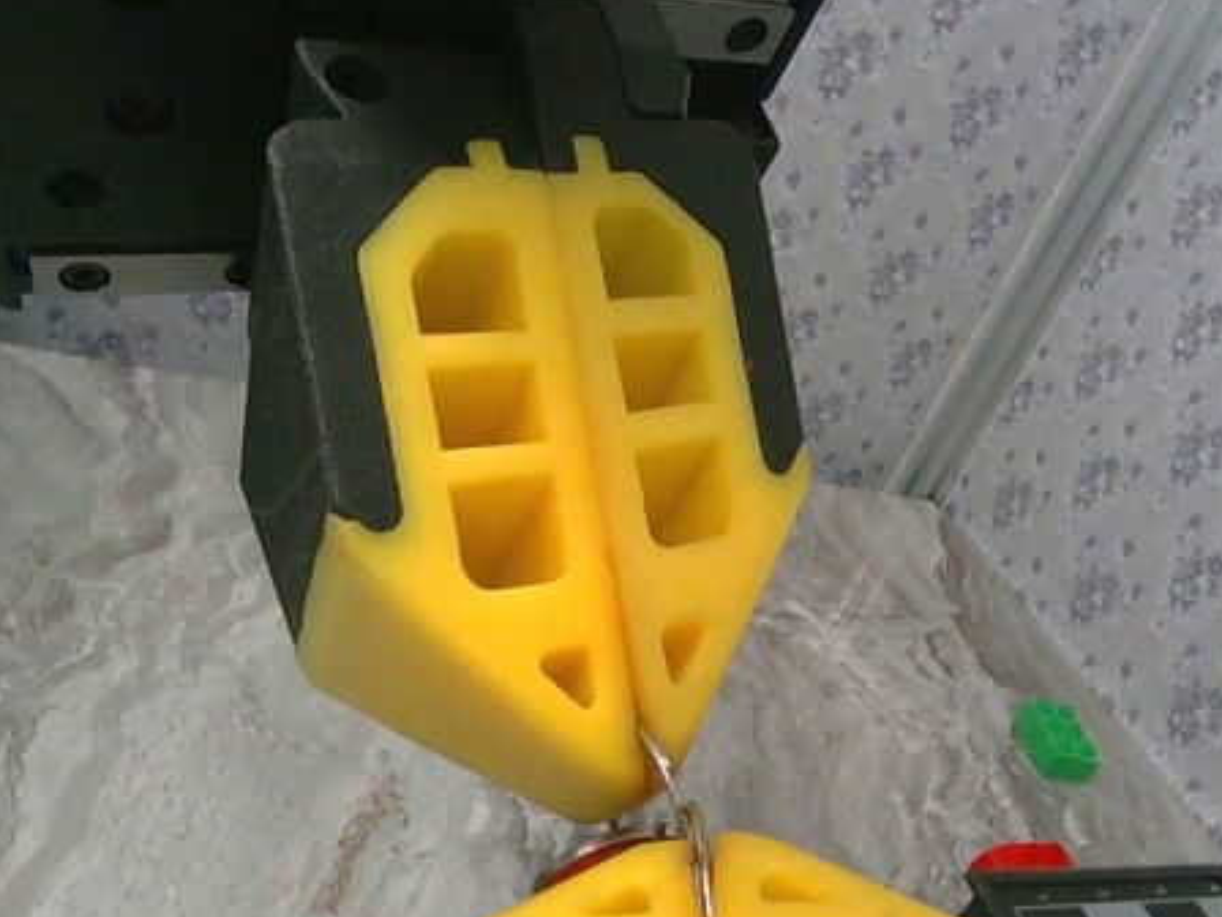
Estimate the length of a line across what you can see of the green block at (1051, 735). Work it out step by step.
Real size ≈ 5.5 cm
Edge pixels: (1030, 701), (1081, 782)
Size in the image = sqrt((1081 - 1030)^2 + (782 - 701)^2) = 96 px
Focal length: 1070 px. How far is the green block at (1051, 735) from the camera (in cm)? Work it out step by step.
Distance from the camera = focal length * real size / size in the image = 1070 * 5.5 / 96 = 61.3 cm
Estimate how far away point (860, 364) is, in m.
0.87
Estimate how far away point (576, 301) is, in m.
0.11
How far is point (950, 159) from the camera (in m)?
0.78
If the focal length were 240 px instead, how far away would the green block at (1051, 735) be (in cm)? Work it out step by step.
Distance from the camera = focal length * real size / size in the image = 240 * 5.5 / 96 = 13.8 cm
